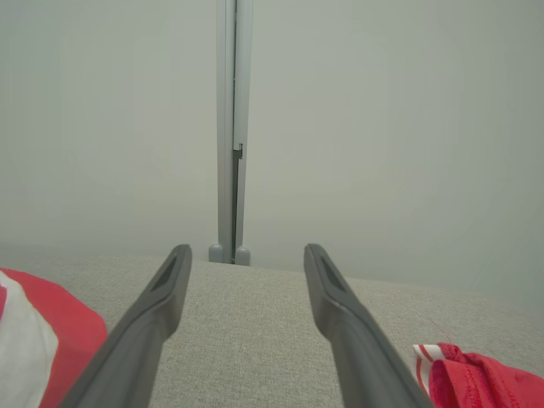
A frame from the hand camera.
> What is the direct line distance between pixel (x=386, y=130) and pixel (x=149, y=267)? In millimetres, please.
541
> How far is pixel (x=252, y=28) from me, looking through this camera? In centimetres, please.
58.6
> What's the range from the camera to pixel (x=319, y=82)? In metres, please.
0.608
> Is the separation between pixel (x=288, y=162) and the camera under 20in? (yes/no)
no
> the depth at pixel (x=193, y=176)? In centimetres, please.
68.2
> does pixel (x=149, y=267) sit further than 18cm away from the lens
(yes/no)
yes
